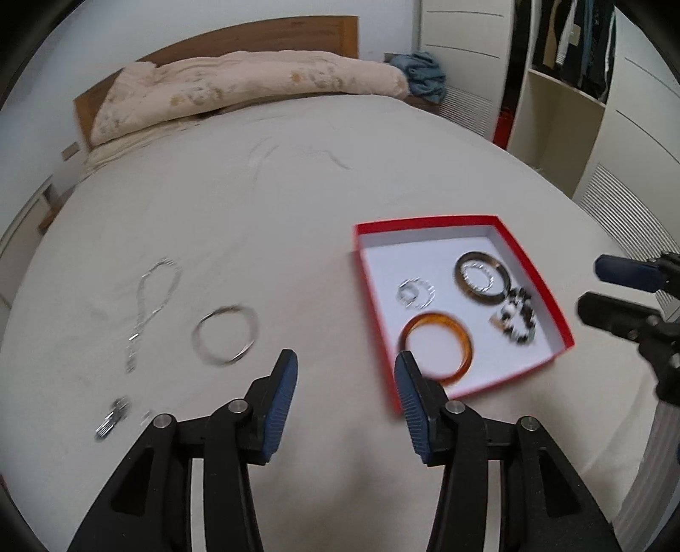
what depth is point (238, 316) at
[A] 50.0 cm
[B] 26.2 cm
[B] 26.2 cm
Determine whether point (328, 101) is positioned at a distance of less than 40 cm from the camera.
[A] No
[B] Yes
[A] No
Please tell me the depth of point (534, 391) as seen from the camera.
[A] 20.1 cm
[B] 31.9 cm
[A] 20.1 cm
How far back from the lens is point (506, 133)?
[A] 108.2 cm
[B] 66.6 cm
[A] 108.2 cm
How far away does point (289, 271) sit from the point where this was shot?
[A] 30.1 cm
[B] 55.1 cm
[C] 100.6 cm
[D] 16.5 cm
[A] 30.1 cm
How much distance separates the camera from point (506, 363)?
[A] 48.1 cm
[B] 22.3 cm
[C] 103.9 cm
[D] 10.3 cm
[B] 22.3 cm
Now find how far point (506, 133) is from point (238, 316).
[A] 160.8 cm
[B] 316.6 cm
[A] 160.8 cm
